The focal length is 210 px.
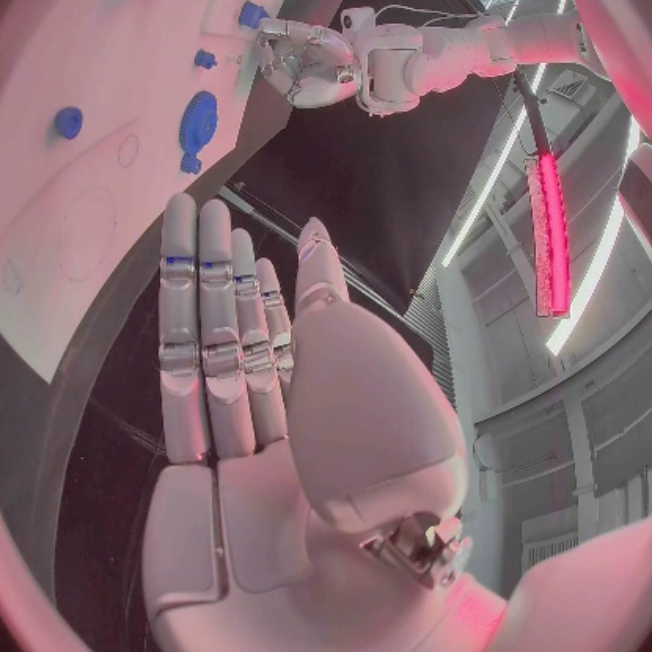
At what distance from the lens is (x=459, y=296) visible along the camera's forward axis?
218.7 cm

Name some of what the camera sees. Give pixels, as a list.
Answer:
- board [52,228]

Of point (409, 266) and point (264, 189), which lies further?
point (409, 266)

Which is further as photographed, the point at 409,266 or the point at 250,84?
the point at 409,266

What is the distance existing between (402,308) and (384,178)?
2.262ft

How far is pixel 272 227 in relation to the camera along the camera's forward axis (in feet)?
2.884

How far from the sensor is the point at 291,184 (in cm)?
98.7

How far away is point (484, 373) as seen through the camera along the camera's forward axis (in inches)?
75.12

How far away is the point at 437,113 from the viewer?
85.0 cm

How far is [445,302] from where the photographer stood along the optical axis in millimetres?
1902

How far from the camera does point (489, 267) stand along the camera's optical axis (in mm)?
2373

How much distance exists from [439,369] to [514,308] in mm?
1734

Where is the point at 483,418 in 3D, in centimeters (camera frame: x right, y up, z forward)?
(137.9, -68.0, 151.2)

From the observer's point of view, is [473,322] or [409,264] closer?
[409,264]

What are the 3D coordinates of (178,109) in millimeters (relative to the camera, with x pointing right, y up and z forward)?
(-152, 174, 138)

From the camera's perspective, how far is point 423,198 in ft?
3.636

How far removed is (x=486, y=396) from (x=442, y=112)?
2.053 meters

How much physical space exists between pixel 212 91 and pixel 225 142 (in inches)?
4.90
